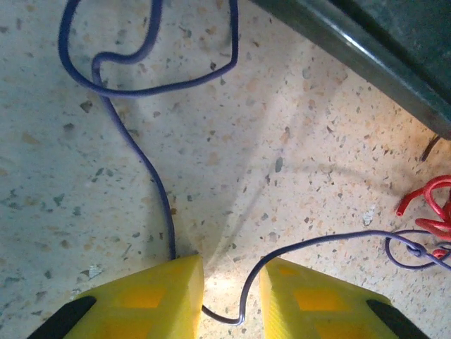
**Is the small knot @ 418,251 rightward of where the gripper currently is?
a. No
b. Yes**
b. Yes

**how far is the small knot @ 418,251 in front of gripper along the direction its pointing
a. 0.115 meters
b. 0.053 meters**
b. 0.053 meters

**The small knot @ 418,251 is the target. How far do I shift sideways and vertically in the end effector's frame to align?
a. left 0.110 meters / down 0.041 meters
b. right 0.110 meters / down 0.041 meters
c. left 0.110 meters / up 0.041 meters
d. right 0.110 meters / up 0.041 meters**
b. right 0.110 meters / down 0.041 meters

